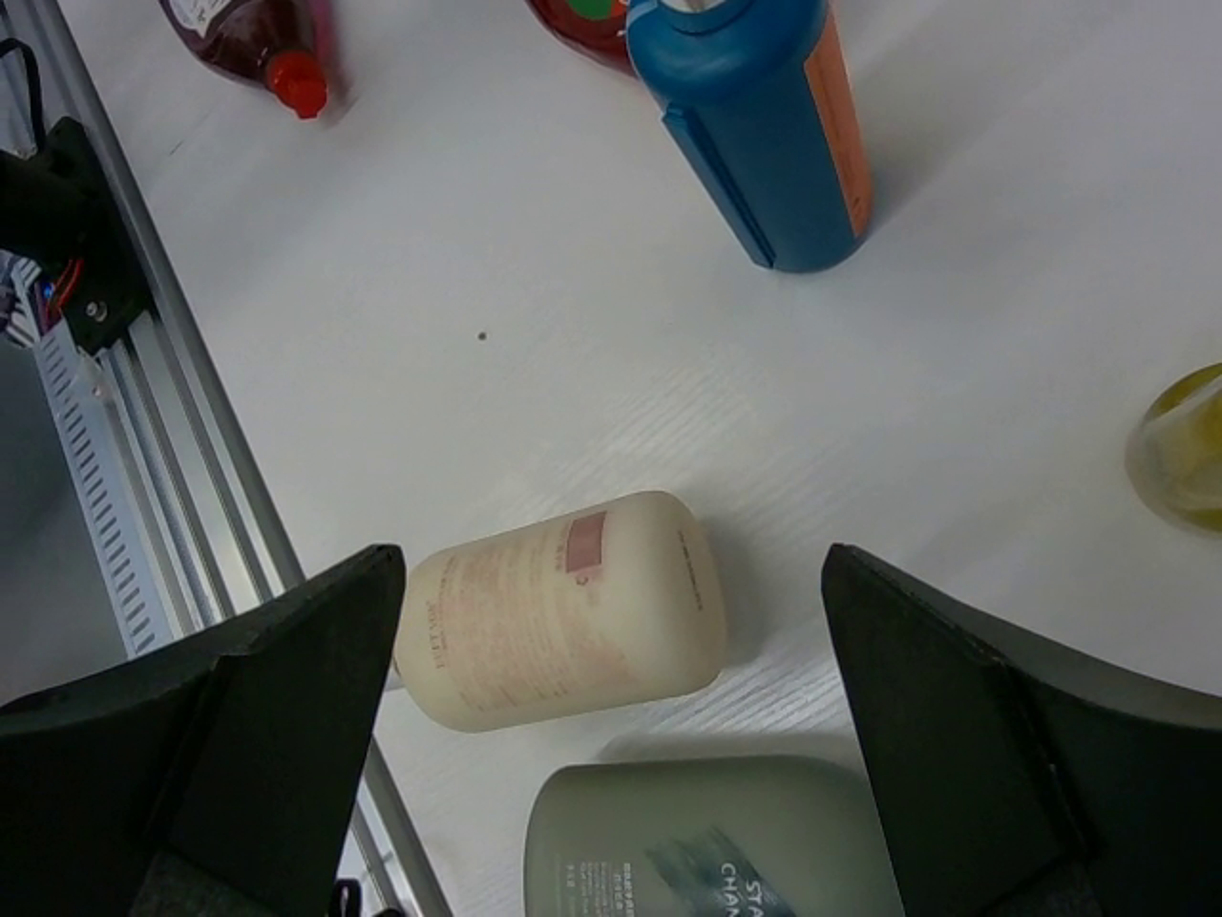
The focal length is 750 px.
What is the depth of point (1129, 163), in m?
0.274
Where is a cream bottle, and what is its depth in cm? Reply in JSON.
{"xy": [592, 610], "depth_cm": 25.3}
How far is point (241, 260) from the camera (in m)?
0.470
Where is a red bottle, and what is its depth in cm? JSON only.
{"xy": [256, 42], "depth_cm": 42.8}
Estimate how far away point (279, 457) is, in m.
0.430
